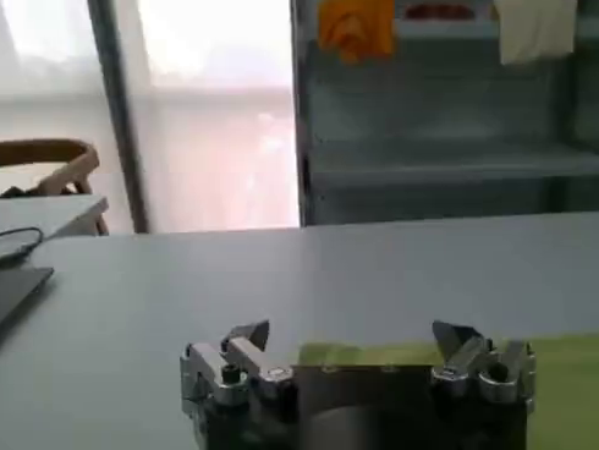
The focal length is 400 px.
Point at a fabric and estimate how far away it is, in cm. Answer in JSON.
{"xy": [537, 21], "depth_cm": 99.0}
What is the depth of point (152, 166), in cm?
165.2
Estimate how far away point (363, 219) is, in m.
1.509
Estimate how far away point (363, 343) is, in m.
0.317
